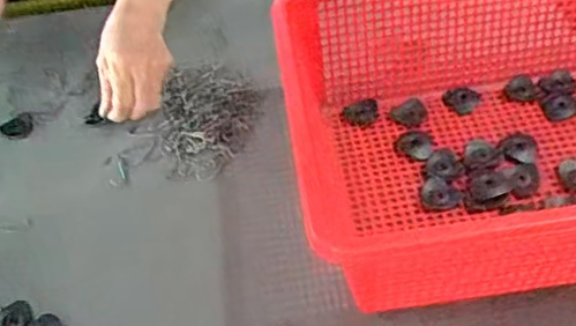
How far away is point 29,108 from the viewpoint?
0.738m

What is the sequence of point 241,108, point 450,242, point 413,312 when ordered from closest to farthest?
1. point 450,242
2. point 413,312
3. point 241,108

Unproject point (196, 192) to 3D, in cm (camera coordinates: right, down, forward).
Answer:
(-8.5, 2.8, 63.2)

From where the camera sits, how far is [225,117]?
2.278ft

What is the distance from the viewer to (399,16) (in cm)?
65.3

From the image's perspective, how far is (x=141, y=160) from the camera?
664mm

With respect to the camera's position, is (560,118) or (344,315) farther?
(560,118)

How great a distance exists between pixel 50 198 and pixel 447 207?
1.203 feet

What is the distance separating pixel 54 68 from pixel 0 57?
0.080 metres

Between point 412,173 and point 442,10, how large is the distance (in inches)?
6.50

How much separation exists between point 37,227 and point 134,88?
160mm

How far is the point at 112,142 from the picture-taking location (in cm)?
68.7

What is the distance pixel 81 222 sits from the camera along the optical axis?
2.008 ft

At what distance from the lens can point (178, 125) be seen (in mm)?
689

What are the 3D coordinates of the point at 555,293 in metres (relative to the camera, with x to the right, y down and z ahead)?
(0.207, 0.101, 0.523)

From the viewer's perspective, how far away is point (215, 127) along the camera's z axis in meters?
0.683

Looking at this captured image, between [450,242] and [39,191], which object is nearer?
[450,242]

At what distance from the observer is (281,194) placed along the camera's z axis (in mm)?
622

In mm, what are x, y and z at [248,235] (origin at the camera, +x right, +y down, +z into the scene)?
(-34, 63, 591)

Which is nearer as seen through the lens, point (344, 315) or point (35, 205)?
point (344, 315)

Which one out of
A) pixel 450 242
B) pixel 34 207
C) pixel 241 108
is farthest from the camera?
pixel 241 108

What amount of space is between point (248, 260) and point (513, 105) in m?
0.309

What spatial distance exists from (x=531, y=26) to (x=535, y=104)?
78 mm
